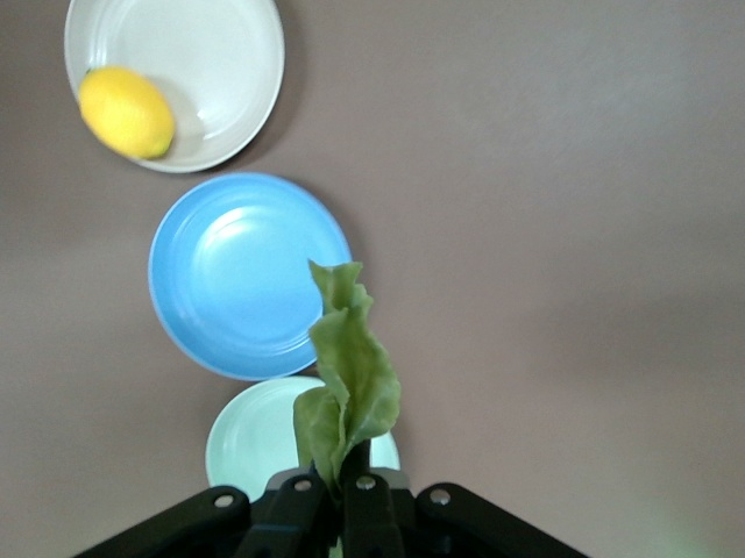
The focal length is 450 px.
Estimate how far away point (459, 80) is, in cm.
40.0
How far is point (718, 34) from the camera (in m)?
0.376
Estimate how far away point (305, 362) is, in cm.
43.6
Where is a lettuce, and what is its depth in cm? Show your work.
Position in the image: (347, 379)
Edges: (336, 495), (361, 283)
Size in pixels = sqrt((361 - 336)**2 + (495 - 283)**2) = 213 px
Physical size ~ 6.3 cm
Distance from the camera = focal length * physical size / size in pixels = 450 * 6.3 / 213 = 13.3 cm
